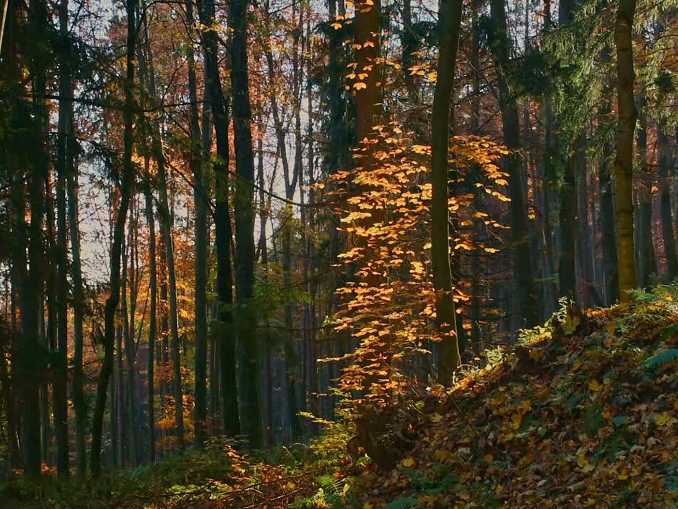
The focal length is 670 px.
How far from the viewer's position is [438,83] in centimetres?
898

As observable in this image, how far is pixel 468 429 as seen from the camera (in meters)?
6.40

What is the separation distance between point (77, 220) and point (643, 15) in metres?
18.2

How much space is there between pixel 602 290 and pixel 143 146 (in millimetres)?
35033

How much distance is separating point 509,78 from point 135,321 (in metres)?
30.9

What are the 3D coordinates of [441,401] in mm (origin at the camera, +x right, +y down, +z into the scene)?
(1135, 1629, 7450)

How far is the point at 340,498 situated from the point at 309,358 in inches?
950

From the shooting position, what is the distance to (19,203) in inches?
365

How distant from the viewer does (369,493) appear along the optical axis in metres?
6.37

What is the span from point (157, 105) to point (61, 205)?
23.7 ft

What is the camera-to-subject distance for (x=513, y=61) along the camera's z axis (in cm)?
1393

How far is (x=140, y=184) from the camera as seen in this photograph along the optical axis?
35.8ft

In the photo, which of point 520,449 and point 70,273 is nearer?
point 520,449

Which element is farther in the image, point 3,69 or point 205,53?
point 205,53

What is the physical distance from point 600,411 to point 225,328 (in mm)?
8728

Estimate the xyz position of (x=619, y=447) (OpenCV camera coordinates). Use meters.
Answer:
(2.07, 1.42, 4.93)

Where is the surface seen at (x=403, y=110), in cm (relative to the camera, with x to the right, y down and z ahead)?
(110, -244, 1136)

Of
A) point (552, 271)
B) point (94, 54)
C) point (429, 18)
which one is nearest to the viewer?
point (94, 54)

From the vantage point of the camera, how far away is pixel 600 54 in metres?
17.4

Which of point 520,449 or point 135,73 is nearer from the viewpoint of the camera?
point 520,449

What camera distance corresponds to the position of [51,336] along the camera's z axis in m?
13.5

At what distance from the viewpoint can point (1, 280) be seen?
433 inches

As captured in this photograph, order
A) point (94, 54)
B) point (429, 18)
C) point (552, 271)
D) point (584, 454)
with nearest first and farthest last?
1. point (584, 454)
2. point (94, 54)
3. point (429, 18)
4. point (552, 271)
